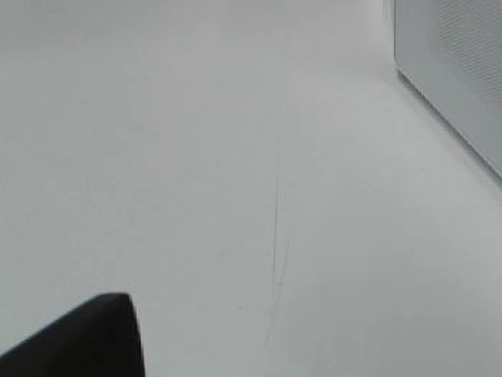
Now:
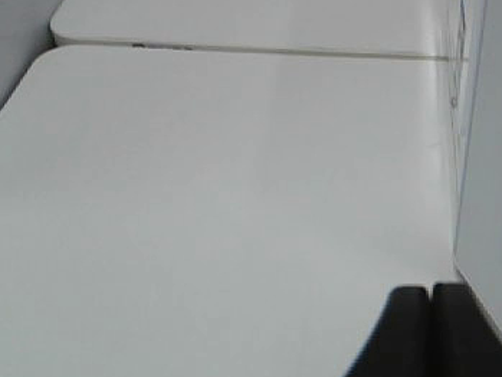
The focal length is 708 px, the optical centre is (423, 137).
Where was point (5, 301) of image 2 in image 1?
[32, 121]
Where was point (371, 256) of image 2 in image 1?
[329, 73]
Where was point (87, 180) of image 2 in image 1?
[84, 35]
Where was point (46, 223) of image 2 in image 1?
[55, 67]
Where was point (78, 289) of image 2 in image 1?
[91, 110]
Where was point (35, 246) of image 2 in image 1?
[49, 83]
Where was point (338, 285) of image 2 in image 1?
[304, 94]
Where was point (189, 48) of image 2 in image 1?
out of view
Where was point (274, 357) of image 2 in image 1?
[256, 143]
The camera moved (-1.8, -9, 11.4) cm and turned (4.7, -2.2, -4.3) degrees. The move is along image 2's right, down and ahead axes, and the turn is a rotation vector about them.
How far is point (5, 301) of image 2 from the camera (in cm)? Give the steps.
In image 1: (32, 121)
Lens distortion: too large to triangulate
Estimated depth ≈ 44.7 cm
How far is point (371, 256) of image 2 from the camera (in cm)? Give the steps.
In image 1: (329, 73)
Lens distortion: small
With the camera's turn undone = (329, 73) rotated by (-4.7, 2.2, 4.3) degrees = (360, 126)
Shift in y = 126 - 256 = -130 px
Pixels from centre = 126 - 137 = -11 px
Depth = (focal length × move down - pixels from centre × move ahead) / shift = (708 × (-9) - (-11) × 11.4) / (-130) = (-6372 - (-125.4)) / (-130) = -6246.6 / (-130) = 48.1 cm
